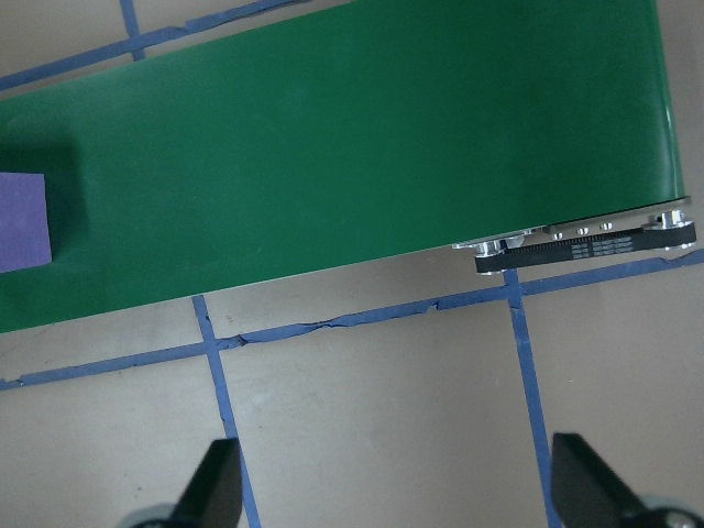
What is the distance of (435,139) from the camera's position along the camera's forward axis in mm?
288

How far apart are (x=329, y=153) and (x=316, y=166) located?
0.43 inches

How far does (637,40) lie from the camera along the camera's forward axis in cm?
27.0

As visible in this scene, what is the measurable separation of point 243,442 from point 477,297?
215 millimetres

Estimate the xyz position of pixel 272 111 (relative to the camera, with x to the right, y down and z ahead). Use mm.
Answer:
(-49, -89, 298)

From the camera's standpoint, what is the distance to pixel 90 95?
0.316 meters

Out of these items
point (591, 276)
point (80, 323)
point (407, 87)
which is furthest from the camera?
point (80, 323)

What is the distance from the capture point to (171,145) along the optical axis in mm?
313

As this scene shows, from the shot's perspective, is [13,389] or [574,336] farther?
[13,389]

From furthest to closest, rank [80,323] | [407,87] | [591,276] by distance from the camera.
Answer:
[80,323] → [591,276] → [407,87]

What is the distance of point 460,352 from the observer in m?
0.372

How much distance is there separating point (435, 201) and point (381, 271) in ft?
0.306

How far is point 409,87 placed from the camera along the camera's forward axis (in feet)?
0.937

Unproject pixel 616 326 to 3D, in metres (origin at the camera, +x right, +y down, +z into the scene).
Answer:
(0.182, 0.044, 0.355)

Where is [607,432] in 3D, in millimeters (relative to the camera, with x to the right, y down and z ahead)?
(181, 122, 365)

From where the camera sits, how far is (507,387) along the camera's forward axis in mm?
370

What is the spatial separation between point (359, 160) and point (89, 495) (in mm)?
366

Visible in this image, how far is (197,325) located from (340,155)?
0.188 metres

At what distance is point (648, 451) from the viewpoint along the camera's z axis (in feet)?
1.190

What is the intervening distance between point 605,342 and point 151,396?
34.7 cm

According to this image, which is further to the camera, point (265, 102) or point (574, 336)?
point (574, 336)

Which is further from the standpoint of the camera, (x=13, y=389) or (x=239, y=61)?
(x=13, y=389)

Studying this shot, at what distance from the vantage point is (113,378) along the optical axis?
1.345 feet
